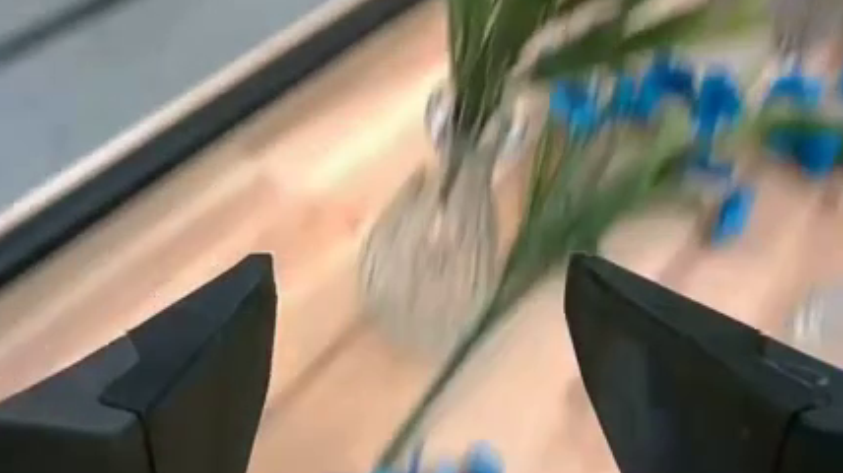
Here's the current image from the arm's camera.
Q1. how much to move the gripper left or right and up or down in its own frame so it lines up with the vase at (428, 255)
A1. Right 2.3 cm, down 10.6 cm.

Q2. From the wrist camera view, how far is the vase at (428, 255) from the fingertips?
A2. Roughly 23.8 cm.

